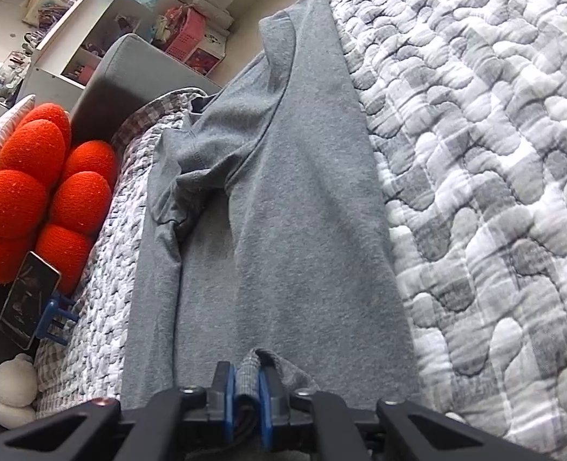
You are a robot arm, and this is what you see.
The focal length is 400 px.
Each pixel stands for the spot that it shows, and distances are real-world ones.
Straight-line distance, the point at (x=113, y=129) to the point at (x=322, y=365): 74.6 centimeters.
Straight-line distance, the point at (x=396, y=51) to the point at (x=306, y=419): 22.3 centimeters.
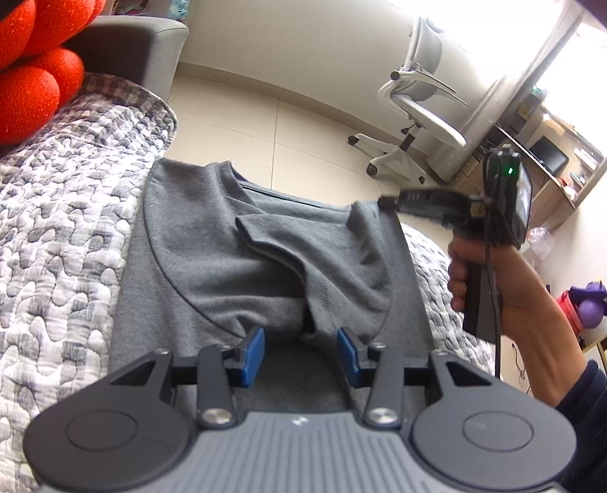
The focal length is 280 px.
Straight-line distance, the point at (x=250, y=313) to the point at (x=63, y=361): 13.4 centimeters.
Straight-line distance, the point at (x=123, y=152) to the point at (x=132, y=207): 14.2 centimeters.
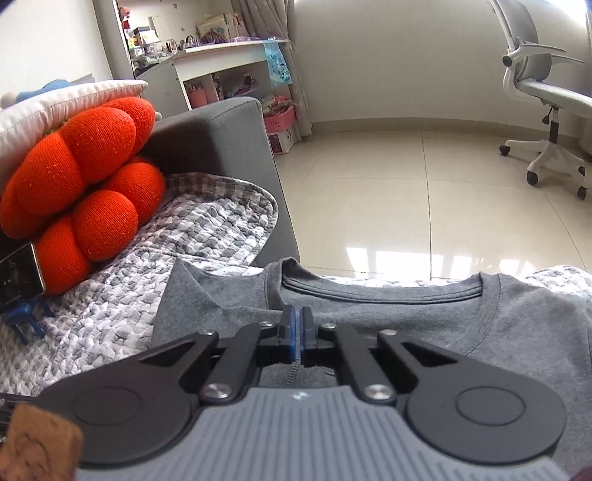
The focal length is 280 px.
Straight-line distance, the point at (x=363, y=88) to the point at (x=224, y=281): 178.2 centimeters.
Straight-line distance, the point at (x=507, y=186) to the point at (x=346, y=148): 95.0 centimeters.
